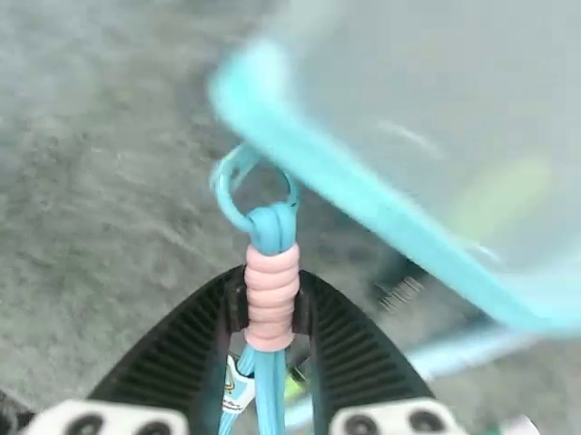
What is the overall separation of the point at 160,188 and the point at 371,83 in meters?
0.07

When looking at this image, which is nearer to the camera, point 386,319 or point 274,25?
point 274,25

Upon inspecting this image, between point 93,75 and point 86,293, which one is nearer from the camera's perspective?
point 93,75

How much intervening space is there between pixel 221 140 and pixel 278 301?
5.0 centimetres

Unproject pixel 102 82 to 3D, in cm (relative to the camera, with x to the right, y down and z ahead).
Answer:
(-5.5, -3.7, 11.4)

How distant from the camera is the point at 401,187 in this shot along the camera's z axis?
0.420 feet

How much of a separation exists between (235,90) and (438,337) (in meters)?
0.12

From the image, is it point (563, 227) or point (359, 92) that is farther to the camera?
point (563, 227)

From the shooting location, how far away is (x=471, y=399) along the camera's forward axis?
17.8 cm

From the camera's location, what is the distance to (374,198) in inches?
5.08

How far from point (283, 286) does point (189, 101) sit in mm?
59

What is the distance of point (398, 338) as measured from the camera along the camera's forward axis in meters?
0.16

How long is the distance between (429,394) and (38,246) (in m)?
0.13

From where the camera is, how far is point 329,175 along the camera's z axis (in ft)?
0.41

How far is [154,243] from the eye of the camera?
141 millimetres

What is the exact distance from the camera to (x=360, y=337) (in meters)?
0.10

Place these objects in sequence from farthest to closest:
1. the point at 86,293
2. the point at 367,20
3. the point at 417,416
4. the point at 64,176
the point at 86,293
the point at 64,176
the point at 367,20
the point at 417,416

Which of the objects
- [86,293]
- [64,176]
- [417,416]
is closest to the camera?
[417,416]

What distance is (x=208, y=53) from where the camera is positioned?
109mm

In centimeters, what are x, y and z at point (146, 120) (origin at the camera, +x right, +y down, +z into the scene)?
(-4.4, -2.8, 11.9)

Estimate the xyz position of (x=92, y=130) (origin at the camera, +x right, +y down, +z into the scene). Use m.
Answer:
(-0.061, -0.026, 0.121)

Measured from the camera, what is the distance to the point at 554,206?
0.428 feet

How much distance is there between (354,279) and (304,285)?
0.103 feet
